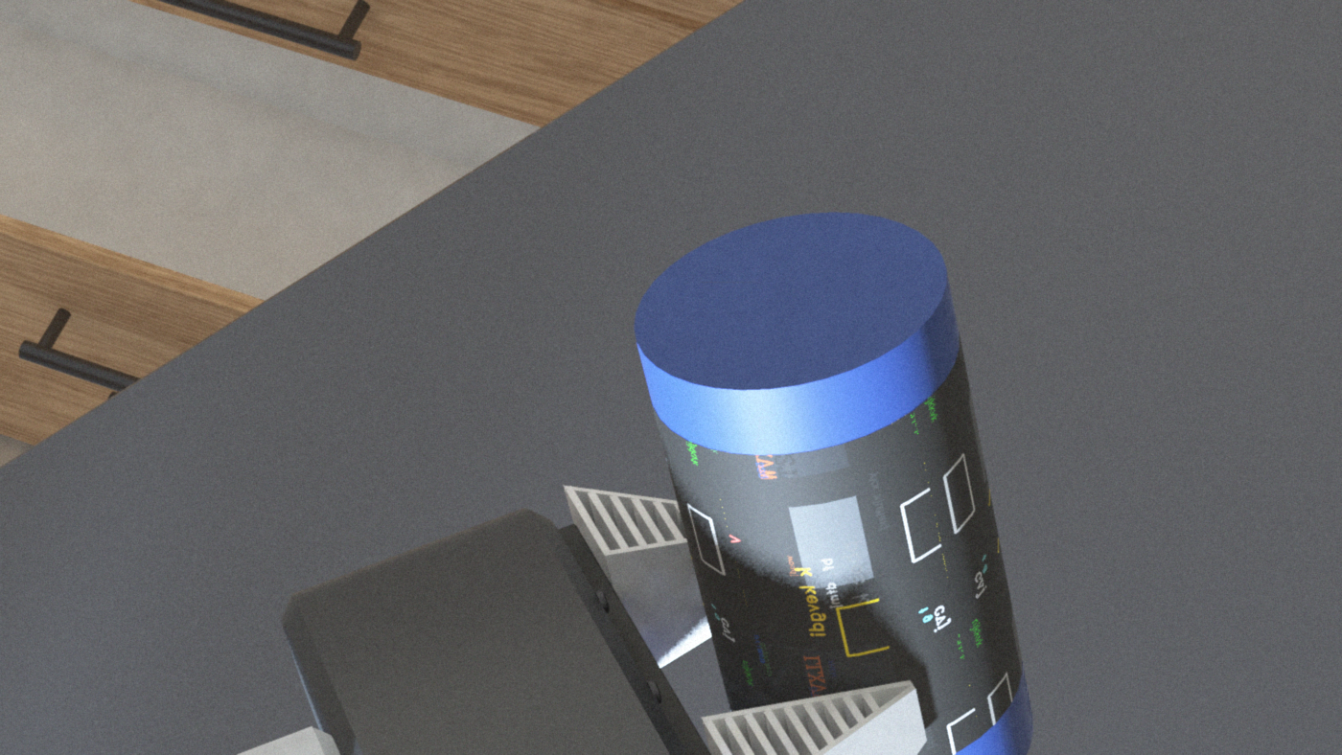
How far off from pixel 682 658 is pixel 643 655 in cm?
40.1

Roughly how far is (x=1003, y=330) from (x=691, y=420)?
0.524 meters

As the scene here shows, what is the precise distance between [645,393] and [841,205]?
10.2 centimetres

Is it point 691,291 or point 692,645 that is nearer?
point 691,291

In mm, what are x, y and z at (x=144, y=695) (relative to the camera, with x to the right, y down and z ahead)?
(-169, 102, 1090)

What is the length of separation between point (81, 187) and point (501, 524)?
1.337 meters

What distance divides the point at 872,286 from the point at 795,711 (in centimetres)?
8.4

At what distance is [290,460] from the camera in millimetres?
1137

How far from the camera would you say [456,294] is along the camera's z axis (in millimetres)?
1172

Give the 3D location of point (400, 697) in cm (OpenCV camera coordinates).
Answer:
(-5.4, 6.4, 67.5)

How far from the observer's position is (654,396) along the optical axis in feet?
2.150

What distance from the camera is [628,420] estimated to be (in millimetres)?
1142

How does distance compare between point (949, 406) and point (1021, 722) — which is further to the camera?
point (1021, 722)

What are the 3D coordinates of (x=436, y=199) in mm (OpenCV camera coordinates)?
(-82, -62, 1194)

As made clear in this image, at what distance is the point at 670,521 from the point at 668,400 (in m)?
0.077

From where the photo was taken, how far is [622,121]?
3.972 ft

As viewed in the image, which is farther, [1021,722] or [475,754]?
[1021,722]

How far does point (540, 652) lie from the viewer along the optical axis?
0.678 metres

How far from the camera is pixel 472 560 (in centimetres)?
70.9

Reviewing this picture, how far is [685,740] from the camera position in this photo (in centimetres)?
66.7

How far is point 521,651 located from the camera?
0.680 meters
